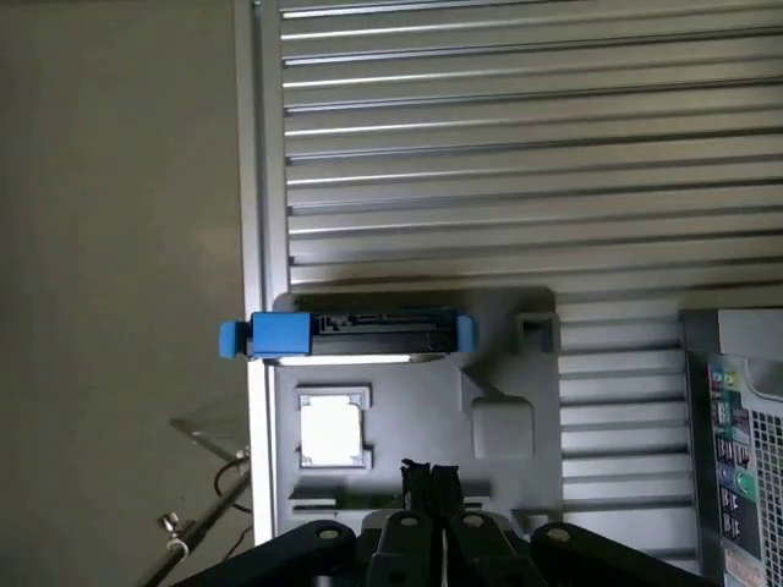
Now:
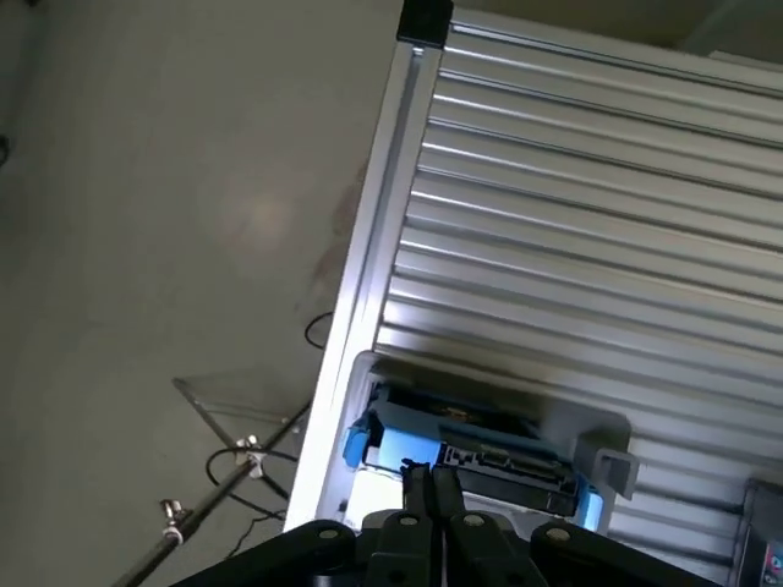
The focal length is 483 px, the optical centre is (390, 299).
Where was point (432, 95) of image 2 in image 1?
[280, 38]
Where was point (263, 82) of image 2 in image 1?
[178, 112]
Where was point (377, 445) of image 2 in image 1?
[251, 335]
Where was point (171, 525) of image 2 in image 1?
[174, 537]
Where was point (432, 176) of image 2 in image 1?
[301, 114]
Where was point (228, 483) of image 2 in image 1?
[230, 493]
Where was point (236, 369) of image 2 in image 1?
[228, 394]
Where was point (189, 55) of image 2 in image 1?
[99, 106]
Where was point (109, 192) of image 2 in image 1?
[59, 259]
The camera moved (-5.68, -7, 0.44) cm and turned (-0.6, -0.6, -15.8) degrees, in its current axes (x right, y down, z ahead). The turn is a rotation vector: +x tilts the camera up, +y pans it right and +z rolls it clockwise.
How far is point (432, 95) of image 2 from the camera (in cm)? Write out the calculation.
Same point in image 1: (280, 38)
Lens distortion: small
Corrected for the turn = (280, 38) rotated by (0.6, 0.6, 15.8) degrees = (361, 12)
Shift in y = 12 - 95 = -83 px
Pixels from centre = 12 - 299 = -287 px
Depth = (focal length · move down - pixels from centre · move ahead) / shift = (483 · (-7) - (-287) · 0.44) / (-83) = (-3381 - (-126.28)) / (-83) = -3254.72 / (-83) = 39.2 cm
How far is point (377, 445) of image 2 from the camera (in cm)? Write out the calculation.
Same point in image 1: (251, 335)
Lens distortion: small
Corrected for the turn = (251, 335) rotated by (0.6, 0.6, 15.8) degrees = (253, 292)
Shift in y = 292 - 445 = -153 px
Pixels from centre = 292 - 299 = -7 px
Depth = (focal length · move down - pixels from centre · move ahead) / shift = (483 · (-7) - (-7) · 0.44) / (-153) = (-3381 - (-3.08)) / (-153) = -3377.92 / (-153) = 22.1 cm
